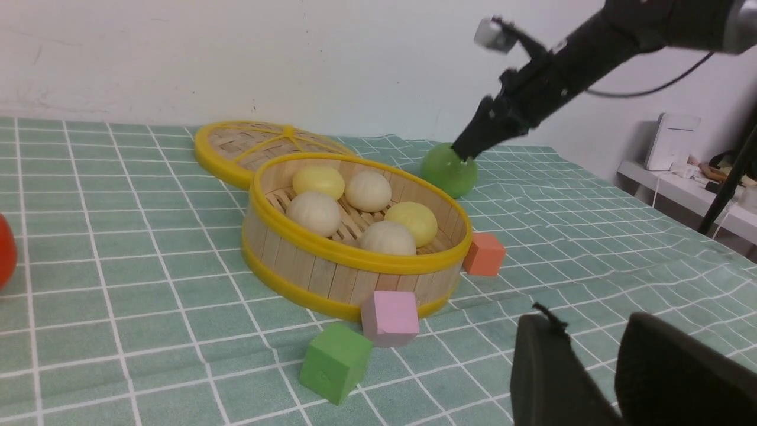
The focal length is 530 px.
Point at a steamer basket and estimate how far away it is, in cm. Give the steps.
Location: (316, 270)
Edges: (249, 204), (459, 273)
Size in pixels = sqrt((459 - 249)^2 + (273 - 204)^2) = 221 px
True size ≈ 19.3 cm
Depth = focal length * true size / size in pixels = 530 * 19.3 / 221 = 46.3 cm
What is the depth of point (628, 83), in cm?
120.9
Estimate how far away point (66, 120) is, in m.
0.63
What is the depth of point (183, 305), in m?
0.40
